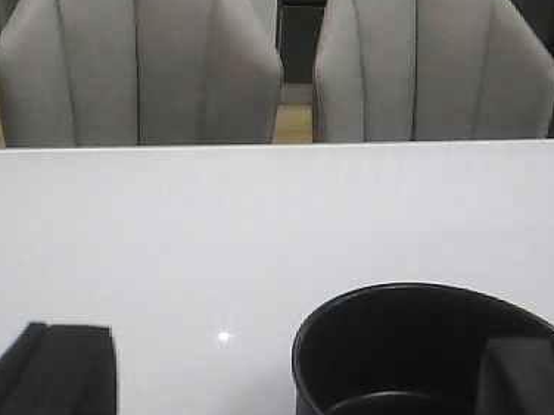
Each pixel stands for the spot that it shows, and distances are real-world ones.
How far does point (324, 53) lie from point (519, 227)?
62.7cm

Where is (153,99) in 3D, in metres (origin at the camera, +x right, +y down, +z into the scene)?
(-0.226, -0.199, 1.339)

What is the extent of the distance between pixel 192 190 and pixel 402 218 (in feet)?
0.744

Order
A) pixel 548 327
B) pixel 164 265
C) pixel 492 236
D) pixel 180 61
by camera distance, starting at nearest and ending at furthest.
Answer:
pixel 548 327 < pixel 164 265 < pixel 492 236 < pixel 180 61

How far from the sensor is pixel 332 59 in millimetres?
1273

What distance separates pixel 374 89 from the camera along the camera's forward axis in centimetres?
137.0

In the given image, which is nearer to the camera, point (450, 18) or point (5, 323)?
point (5, 323)

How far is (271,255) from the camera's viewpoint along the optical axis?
0.663 m

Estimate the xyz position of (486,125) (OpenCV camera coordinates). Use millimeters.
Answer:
(409, -159, 1396)

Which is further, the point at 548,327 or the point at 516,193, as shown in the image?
the point at 516,193

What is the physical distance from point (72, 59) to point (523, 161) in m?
0.778

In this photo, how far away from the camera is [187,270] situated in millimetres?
633

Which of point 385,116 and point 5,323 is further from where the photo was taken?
point 385,116

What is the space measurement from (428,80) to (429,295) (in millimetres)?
1023

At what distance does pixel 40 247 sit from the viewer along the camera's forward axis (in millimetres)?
653

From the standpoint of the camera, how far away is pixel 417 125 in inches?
56.12

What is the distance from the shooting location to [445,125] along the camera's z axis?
1.417 meters

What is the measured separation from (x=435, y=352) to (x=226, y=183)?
395 millimetres

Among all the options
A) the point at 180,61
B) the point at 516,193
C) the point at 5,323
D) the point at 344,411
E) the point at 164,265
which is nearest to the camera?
the point at 344,411

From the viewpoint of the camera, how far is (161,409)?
1.540 ft

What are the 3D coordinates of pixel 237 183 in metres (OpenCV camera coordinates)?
(-0.043, -0.027, 0.807)

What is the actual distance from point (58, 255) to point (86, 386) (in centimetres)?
57.3

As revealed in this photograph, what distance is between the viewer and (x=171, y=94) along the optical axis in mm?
1333
